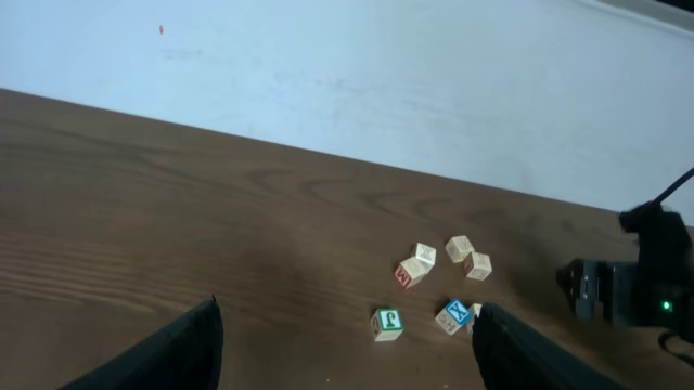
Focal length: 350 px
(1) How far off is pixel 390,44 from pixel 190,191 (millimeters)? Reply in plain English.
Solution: Going straight from pixel 190,191 to pixel 390,44 covers 379 mm.
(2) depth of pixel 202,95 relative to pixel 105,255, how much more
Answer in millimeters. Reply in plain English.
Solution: The front-to-back separation from pixel 105,255 back to pixel 202,95 is 162 mm.
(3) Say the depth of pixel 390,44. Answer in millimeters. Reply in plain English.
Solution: The depth of pixel 390,44 is 536 mm.
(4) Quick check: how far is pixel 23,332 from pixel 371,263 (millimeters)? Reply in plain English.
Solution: The vector from pixel 23,332 to pixel 371,263 has a length of 407 mm.
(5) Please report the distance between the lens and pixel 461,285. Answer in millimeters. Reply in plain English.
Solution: Measured from the camera, pixel 461,285 is 546 mm away.
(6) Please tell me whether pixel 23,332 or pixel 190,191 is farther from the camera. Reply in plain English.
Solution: Checking pixel 23,332 against pixel 190,191, the farther from the camera turns out to be pixel 190,191.
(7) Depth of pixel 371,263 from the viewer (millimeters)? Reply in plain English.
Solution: The depth at pixel 371,263 is 531 mm.
